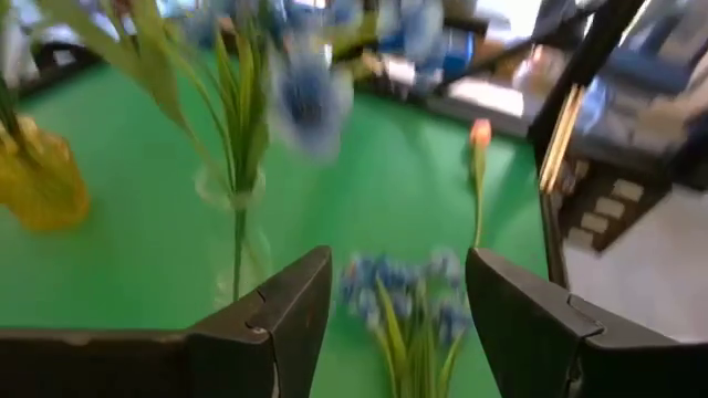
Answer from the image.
Q1. Please estimate how far the yellow vase seen at (40, 181) lies ahead of the gripper tips along its pointing axis. Reply in plain English.
A1. 22.5 cm in the pointing direction.

Q2. What left-right shift would put the TCP in line with the yellow vase seen at (40, 181)? Reply in plain English.
A2. About 31.3 cm left, I think.

